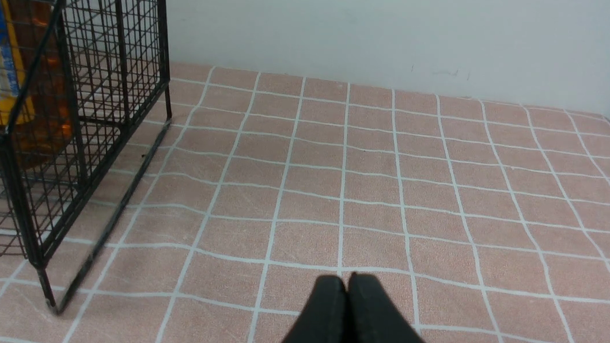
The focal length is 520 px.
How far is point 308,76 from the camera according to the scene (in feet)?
1.959

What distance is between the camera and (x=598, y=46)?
1.764 feet

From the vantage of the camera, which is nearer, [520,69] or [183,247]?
[183,247]

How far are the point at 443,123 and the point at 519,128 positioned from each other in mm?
84

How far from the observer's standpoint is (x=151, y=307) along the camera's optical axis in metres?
0.309

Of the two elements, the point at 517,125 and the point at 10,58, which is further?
the point at 517,125

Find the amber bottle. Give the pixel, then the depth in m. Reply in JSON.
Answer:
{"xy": [19, 59], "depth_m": 0.333}

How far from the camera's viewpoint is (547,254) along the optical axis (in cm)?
38.3

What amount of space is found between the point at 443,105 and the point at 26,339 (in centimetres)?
44.4

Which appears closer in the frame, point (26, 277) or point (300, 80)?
point (26, 277)

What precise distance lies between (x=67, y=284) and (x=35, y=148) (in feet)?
0.306

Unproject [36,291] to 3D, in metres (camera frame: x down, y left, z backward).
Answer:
(0.070, 0.155, -0.311)

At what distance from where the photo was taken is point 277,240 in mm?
366

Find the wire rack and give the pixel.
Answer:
[66,134]

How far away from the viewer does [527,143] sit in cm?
51.8

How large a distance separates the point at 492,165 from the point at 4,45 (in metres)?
0.391

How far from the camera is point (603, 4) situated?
0.513 metres

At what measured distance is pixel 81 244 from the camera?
1.131 feet

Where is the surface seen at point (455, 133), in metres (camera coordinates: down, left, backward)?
(-0.039, -0.152, -0.521)
